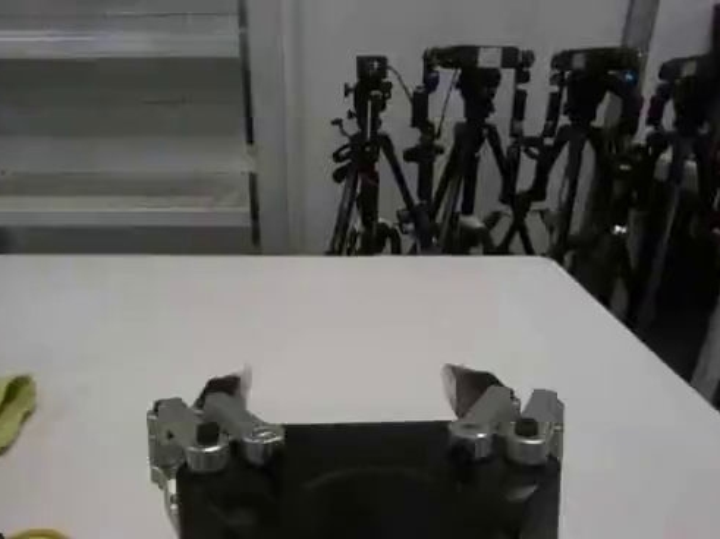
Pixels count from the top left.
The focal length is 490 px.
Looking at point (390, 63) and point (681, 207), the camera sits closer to point (681, 207).
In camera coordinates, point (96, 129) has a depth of 1.38 m.
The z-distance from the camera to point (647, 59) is 1.55 m.
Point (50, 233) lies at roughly 1.45 m from the camera.
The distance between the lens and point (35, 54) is 0.98 m.
